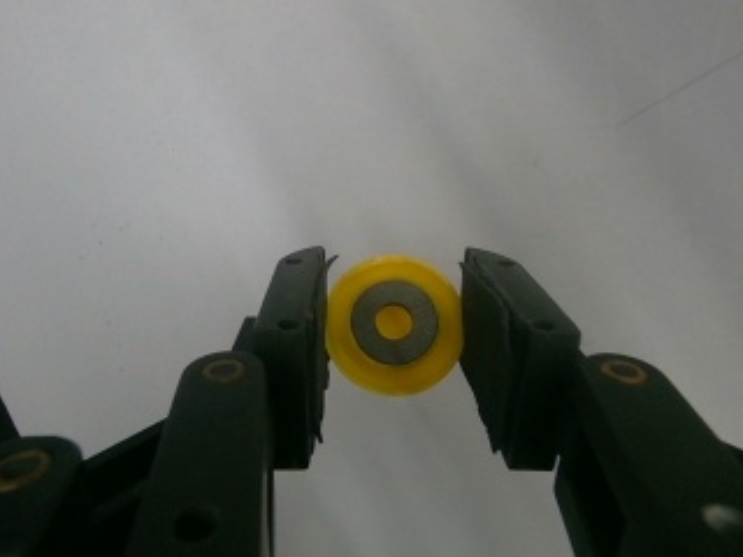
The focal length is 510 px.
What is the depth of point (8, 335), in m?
0.158
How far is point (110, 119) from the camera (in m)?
0.163
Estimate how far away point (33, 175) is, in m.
0.162
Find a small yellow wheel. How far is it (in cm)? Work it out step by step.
Pixel: (393, 342)
Edges: (393, 256), (393, 393)
Apparent span = 393 - 256 = 137 px
True span ~ 2.4 cm
Distance = focal length * true span / apparent span = 510 * 2.4 / 137 = 8.9 cm
